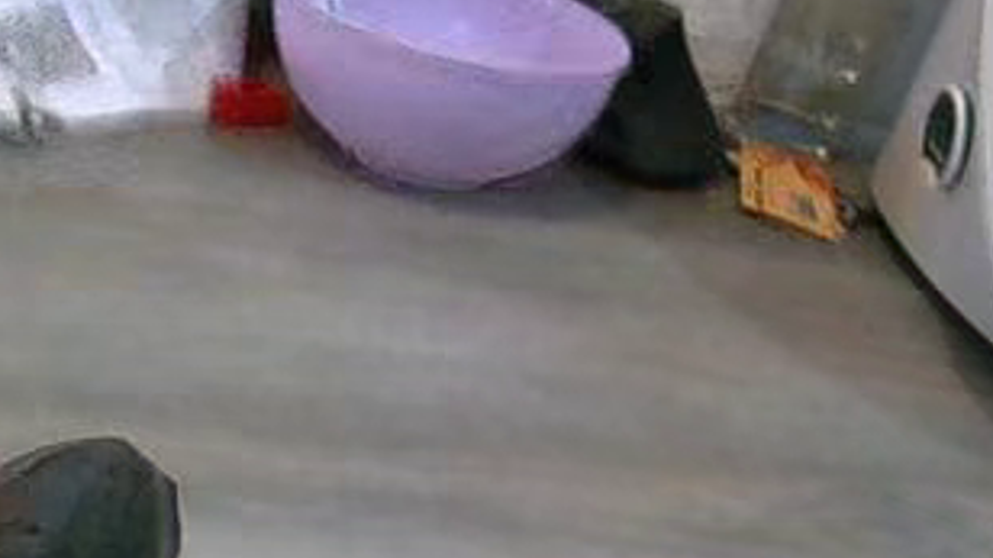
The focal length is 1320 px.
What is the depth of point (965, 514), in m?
0.40
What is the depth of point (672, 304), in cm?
48.0
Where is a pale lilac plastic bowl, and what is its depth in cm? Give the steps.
Pixel: (452, 72)
Edge pixels: (278, 36), (602, 108)
Span in the image = √((602 − 278)² + (108 − 36)²) = 332 px
True span ≈ 12.4 cm
Distance from the camera = focal length × true span ÷ span in the image = 1320 × 12.4 ÷ 332 = 49.3 cm
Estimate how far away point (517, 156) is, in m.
0.49
